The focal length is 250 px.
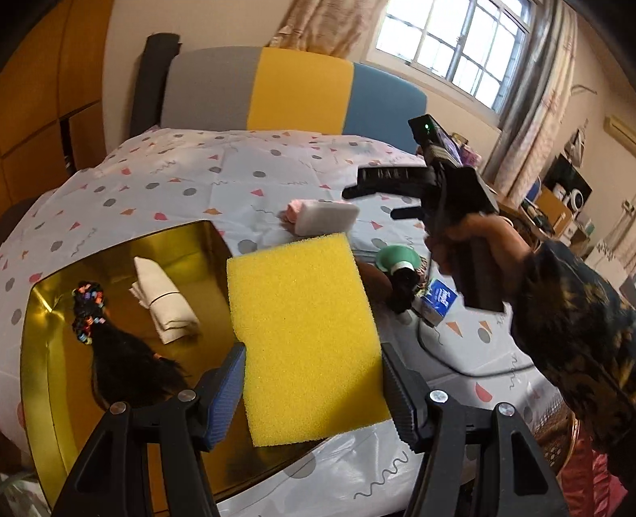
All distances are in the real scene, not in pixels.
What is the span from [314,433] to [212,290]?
22.5cm

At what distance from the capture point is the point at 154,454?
0.13 m

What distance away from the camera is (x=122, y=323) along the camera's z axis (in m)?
0.21

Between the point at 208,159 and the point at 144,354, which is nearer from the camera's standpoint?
the point at 144,354

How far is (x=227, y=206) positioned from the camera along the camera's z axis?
0.41 metres

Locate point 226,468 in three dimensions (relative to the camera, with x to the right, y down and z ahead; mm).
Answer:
(-76, 173, 142)

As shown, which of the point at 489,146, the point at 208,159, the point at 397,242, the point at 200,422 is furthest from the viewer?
the point at 489,146

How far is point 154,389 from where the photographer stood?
168 millimetres

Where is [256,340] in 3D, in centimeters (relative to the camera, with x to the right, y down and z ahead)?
(-3.0, 4.1, 11.6)

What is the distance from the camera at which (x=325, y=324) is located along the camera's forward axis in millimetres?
118

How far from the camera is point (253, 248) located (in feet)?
1.13

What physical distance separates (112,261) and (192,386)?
0.605 feet

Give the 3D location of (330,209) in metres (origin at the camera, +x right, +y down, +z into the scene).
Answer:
(0.019, -0.074, 0.368)

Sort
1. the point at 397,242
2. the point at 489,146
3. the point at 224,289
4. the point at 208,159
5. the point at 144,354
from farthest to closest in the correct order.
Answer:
the point at 489,146
the point at 208,159
the point at 397,242
the point at 224,289
the point at 144,354

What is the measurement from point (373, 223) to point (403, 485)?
436mm

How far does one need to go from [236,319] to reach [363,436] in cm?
17.5

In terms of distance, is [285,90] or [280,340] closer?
[280,340]

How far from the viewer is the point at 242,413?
0.18 meters

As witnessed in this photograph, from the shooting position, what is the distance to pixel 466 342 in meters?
0.32

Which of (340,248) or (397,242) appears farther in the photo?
(397,242)

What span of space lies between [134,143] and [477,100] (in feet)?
6.19

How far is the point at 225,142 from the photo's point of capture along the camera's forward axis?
63.0cm

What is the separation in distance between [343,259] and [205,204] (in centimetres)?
35.0
